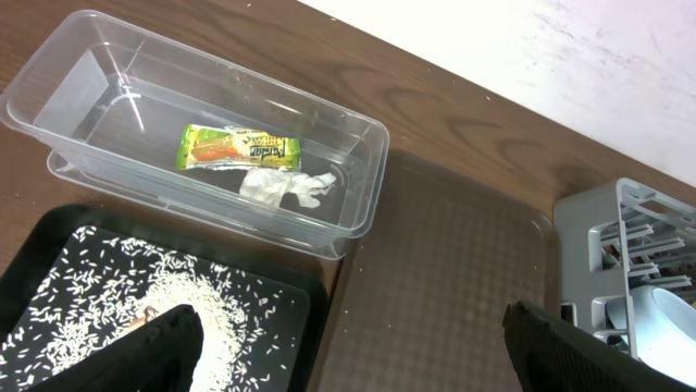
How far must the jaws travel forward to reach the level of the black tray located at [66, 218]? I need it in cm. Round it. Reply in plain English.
Along the gripper's pointing direction, the black tray located at [66, 218] lies ahead of the fingertips by 23cm.

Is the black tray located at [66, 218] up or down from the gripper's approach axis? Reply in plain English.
In the tool frame, the vertical direction toward the black tray located at [66, 218] is down.

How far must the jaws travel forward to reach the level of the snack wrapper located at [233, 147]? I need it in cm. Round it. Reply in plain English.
Along the gripper's pointing direction, the snack wrapper located at [233, 147] lies ahead of the fingertips by 32cm.

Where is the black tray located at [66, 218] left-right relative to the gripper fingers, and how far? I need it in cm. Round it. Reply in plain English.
The lateral offset of the black tray located at [66, 218] from the gripper fingertips is 28cm left.

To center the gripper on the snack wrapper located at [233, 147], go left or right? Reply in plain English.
With respect to the fingers, the snack wrapper located at [233, 147] is located on the left.

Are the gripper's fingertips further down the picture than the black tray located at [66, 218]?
Yes.

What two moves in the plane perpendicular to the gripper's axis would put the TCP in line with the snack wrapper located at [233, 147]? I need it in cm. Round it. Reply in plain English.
Aligning the claw with the snack wrapper located at [233, 147] in the gripper frame takes 14cm left and 6cm down.

